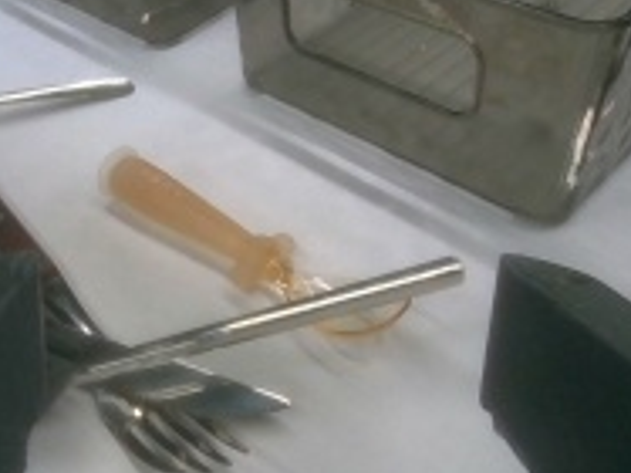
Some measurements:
<question>Is the spot at (8, 173) in excess of 62 centimetres from the lens?</question>
<answer>No</answer>
<question>Which object, the spot at (28, 197) or the spot at (521, 5), has more distance to the camera?</question>
<answer>spot at (28, 197)</answer>
<question>From where this photo was taken, how far away is the spot at (119, 369) in centimeters? Leave out the unit.</question>
<answer>21.3</answer>
<question>What depth does the camera see the spot at (480, 447) at in centimeters? Leave out the unit.</question>
<answer>20.6</answer>
<question>Estimate how far the spot at (480, 447) lies from the spot at (119, 369) in the physical scene. Report lengths in centimeters. Leave out the unit.</question>
<answer>10.4</answer>
<question>Length of the straight line joining the spot at (28, 197) and the spot at (551, 18) in centimeters? Leave out the unit.</question>
<answer>19.5</answer>
<question>What's the range from the camera to the spot at (551, 18) in centimeters? Leave out the unit.</question>
<answer>21.5</answer>
